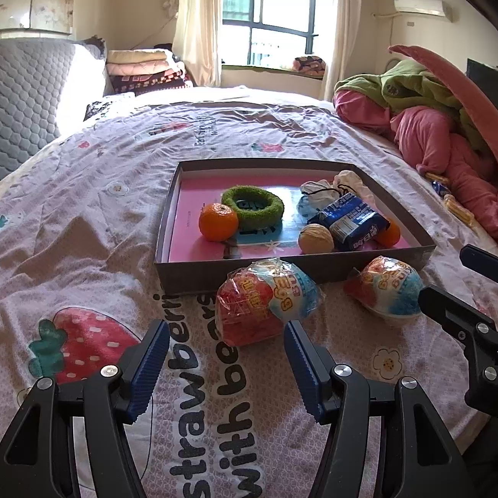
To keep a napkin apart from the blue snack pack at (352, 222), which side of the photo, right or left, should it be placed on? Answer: left
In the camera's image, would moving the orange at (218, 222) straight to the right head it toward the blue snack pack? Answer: yes
